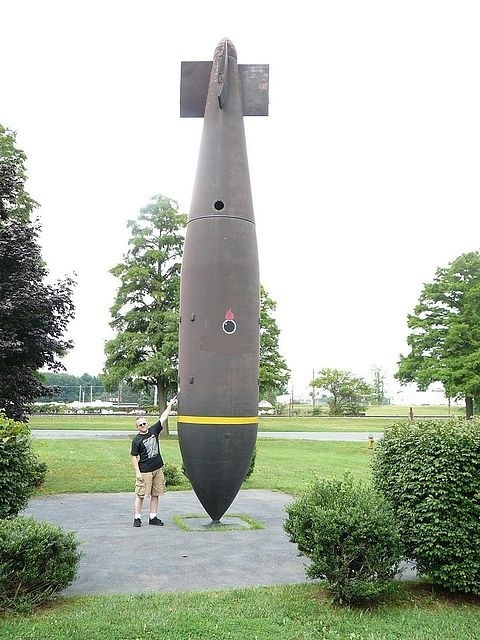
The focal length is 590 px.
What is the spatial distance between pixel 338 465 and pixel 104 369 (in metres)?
15.6

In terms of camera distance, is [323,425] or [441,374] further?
[323,425]

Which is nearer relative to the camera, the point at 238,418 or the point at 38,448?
the point at 238,418

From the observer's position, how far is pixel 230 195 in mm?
9602

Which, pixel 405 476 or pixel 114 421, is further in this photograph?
pixel 114 421

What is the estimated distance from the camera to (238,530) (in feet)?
31.5

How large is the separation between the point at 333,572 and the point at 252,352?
4.06 m

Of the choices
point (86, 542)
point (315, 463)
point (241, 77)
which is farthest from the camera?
point (315, 463)

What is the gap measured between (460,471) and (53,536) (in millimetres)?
4214

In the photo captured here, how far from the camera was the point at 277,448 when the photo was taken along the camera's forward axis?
25.3 meters

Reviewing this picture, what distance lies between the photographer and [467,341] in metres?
31.9

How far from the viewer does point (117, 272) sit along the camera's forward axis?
31.0m

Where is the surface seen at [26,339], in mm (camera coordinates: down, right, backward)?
(434, -4756, -13203)

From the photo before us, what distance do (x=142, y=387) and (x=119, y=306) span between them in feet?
14.3

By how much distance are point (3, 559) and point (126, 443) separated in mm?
20578

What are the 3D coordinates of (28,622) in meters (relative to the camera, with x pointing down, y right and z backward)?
(2.76, -1.93, -5.41)

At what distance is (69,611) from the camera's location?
5.77m

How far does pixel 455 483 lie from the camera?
614 cm

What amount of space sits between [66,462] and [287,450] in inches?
379

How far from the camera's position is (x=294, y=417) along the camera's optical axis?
57875 millimetres

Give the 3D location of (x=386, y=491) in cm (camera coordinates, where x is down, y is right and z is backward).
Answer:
(200, 171, -691)

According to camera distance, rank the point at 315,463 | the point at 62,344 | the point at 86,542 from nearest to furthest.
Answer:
the point at 86,542 → the point at 62,344 → the point at 315,463

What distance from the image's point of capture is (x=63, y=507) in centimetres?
1155
